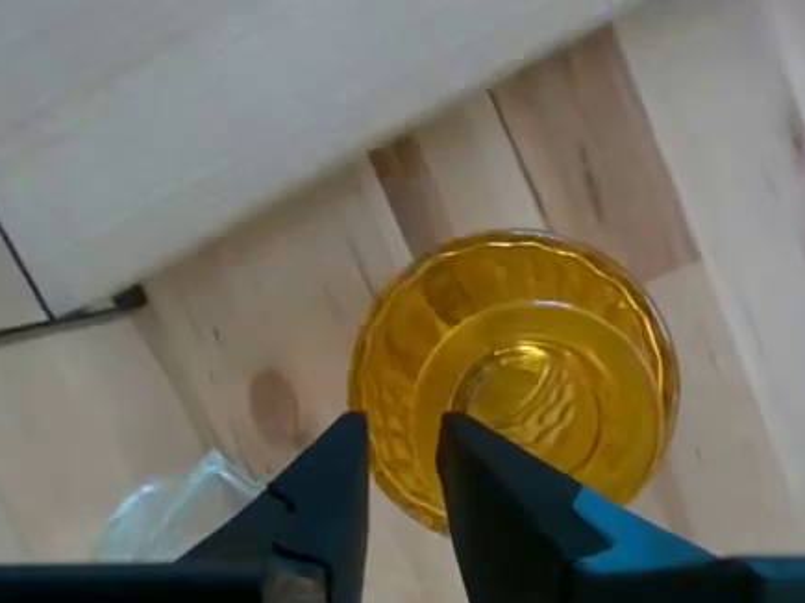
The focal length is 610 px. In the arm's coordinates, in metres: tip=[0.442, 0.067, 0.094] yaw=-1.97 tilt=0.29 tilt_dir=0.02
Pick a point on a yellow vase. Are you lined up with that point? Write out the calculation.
Yellow vase: at (517, 385)
Where the gripper would land: (417, 424)
Offset right in the image ≈ 0.019 m
Offset up in the image ≈ 0.008 m
Image right, in the arm's axes = (cos(yaw), sin(yaw)) = (cos(-1.97), sin(-1.97)) = (-0.389, -0.921)
Image up, in the arm's axes = (-sin(yaw), cos(yaw)) = (0.921, -0.389)
Move = offset right · image right + offset up · image up = 0.019 · (-0.389, -0.921) + 0.008 · (0.921, -0.389) = (0.000, -0.021) m
Goal = tip + move = (0.442, 0.067) + (0.000, -0.021) = (0.442, 0.046) m
Length of the move = √(0.000² + (-0.021)²) = 0.021 m
Lined up (within 0.02 m)? 0.021 ≥ 0.02, so no
